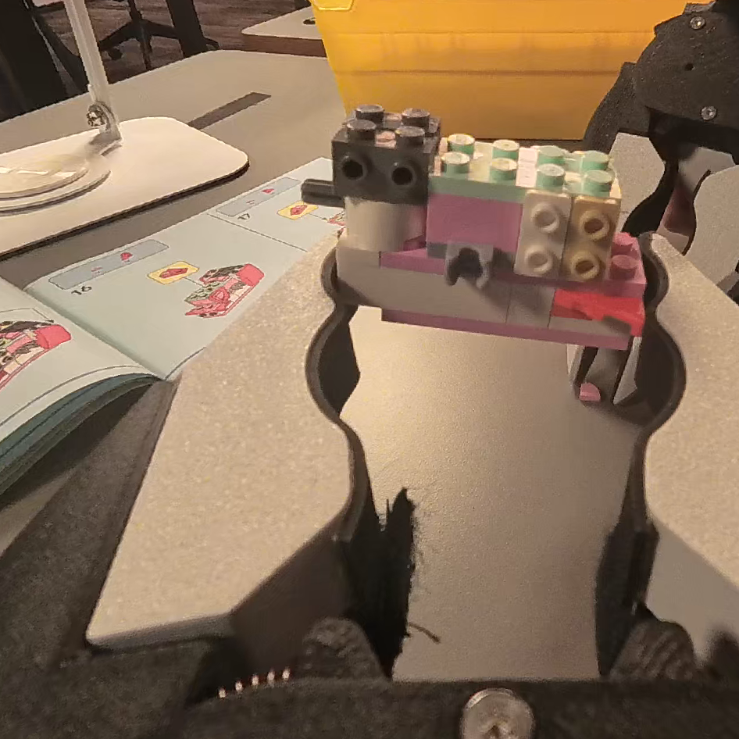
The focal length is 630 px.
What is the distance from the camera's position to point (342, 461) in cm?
8.2

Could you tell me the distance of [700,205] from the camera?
20.6cm

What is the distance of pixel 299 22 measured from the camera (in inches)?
29.12

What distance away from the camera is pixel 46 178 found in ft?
1.438

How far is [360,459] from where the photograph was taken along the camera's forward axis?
0.083 meters

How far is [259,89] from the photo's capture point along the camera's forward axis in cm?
58.1

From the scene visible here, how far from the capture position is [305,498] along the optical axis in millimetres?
79

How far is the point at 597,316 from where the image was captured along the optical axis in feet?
0.353

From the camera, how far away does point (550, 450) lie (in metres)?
0.216

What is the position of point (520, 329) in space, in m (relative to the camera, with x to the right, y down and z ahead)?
(0.029, -0.008, 0.115)
